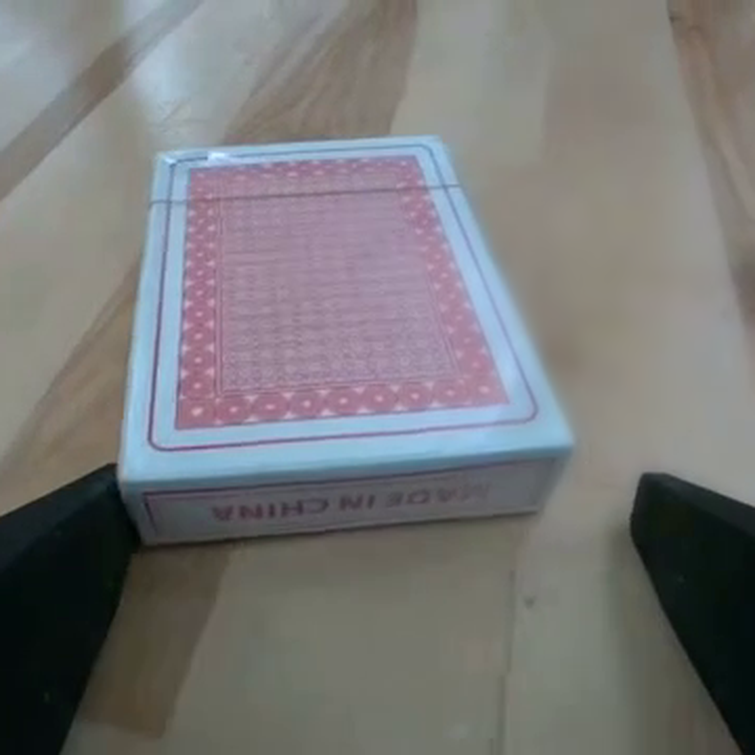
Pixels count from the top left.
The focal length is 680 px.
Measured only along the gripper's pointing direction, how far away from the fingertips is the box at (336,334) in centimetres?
approximately 1.2 cm
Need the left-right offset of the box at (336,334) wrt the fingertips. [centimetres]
0.9 cm left
